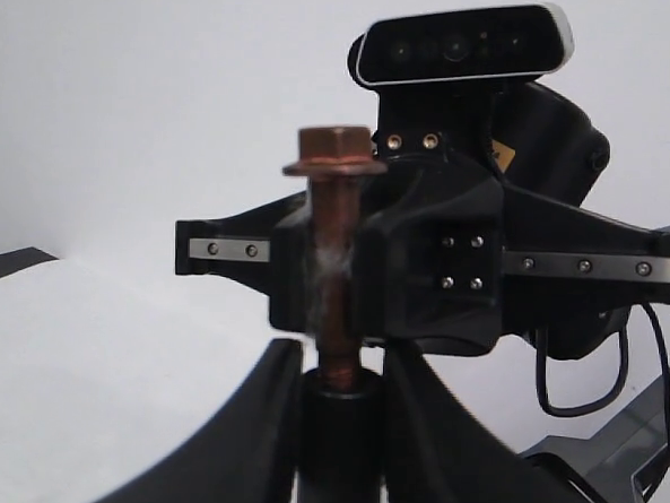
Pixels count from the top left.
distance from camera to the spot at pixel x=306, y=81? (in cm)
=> ~67.2 cm.
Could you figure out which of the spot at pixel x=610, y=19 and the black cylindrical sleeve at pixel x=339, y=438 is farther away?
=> The spot at pixel x=610, y=19.
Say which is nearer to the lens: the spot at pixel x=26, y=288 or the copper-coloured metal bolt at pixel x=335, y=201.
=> The copper-coloured metal bolt at pixel x=335, y=201.
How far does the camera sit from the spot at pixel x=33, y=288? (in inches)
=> ~29.6 in.
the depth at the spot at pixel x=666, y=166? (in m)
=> ~0.567 m.
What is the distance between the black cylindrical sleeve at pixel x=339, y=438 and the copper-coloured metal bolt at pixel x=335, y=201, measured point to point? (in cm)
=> ~4.3 cm.
